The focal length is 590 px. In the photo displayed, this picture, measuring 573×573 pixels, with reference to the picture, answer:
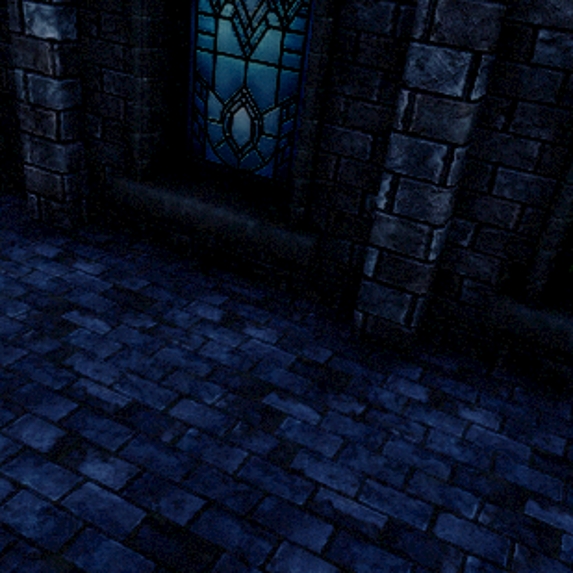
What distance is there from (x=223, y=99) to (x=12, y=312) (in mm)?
2113

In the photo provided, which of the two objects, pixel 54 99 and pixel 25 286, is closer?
pixel 25 286

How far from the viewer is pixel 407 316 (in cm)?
387

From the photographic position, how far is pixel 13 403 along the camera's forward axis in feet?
10.4

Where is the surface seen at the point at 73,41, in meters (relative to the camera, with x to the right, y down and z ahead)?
(-1.56, -1.79, 4.53)

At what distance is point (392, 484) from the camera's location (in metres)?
2.92

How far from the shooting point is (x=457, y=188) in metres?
3.57

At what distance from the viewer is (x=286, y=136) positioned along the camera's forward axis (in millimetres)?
4360

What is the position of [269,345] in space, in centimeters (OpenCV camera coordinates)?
(-10, 40, 391)

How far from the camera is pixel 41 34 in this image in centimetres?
440

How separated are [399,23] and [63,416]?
9.46 feet

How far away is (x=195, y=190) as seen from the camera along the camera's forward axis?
182 inches

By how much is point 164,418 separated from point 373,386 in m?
1.28

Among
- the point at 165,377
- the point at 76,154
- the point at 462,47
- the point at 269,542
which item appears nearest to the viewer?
the point at 269,542

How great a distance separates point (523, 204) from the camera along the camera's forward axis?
139 inches

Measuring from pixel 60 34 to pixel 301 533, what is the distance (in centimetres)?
381

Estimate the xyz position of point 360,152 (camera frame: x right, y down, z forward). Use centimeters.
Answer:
(49, -86, 389)

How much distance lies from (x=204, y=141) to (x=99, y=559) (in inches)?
126

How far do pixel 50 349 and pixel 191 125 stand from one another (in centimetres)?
208

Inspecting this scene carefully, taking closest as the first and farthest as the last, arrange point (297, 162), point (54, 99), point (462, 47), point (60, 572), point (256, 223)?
point (60, 572) → point (462, 47) → point (297, 162) → point (256, 223) → point (54, 99)

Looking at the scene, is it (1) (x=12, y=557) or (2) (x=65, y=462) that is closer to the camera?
(1) (x=12, y=557)

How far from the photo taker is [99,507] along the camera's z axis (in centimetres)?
263

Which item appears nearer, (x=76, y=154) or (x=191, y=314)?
(x=191, y=314)
